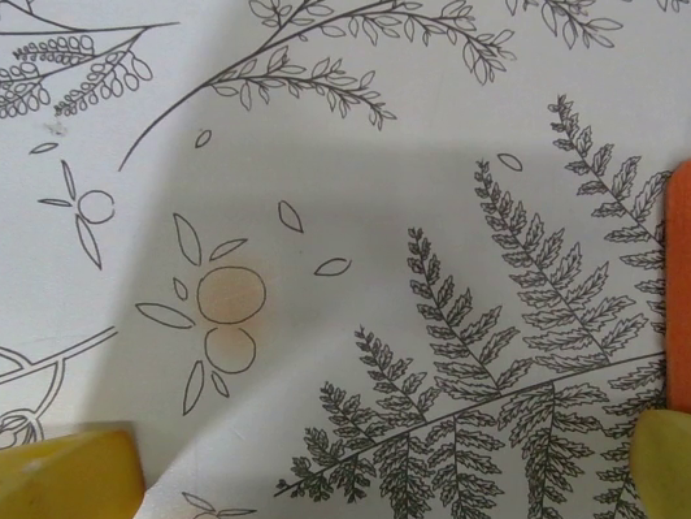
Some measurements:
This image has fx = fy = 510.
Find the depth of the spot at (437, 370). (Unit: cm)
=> 9.4 cm
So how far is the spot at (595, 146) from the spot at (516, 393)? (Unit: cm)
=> 4.9 cm
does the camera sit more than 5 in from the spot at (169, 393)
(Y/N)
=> N
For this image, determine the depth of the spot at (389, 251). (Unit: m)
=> 0.095 m
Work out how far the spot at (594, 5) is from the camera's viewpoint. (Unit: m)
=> 0.095 m
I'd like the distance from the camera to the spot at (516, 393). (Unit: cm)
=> 9.3 cm
